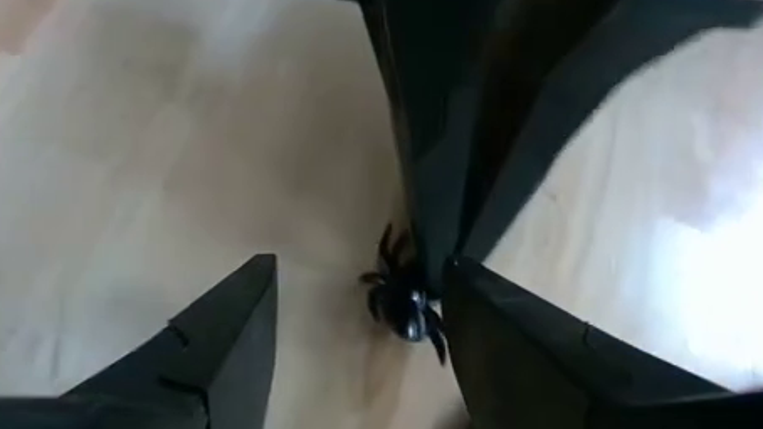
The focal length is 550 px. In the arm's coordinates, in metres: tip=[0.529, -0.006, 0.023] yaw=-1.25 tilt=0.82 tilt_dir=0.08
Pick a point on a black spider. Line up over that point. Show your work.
Black spider: at (400, 300)
Where the gripper would land: (346, 306)
Error right in the image ≈ 0.012 m
Error up in the image ≈ 0.000 m
Image right, in the arm's axes = (cos(yaw), sin(yaw)) = (cos(-1.25), sin(-1.25)) = (0.315, -0.949)
Image up, in the arm's axes = (-sin(yaw), cos(yaw)) = (0.949, 0.315)
Move = error right * image right + error up * image up = 0.012 * (0.315, -0.949) + 0.000 * (0.949, 0.315) = (0.004, -0.011) m
New position = tip + move = (0.529, -0.006) + (0.004, -0.011) = (0.533, -0.017) m
Length of the move = sqrt(0.004^2 + (-0.011)^2) = 0.012 m
Already lined up (within 0.02 m)? 0.012 < 0.02, so yes
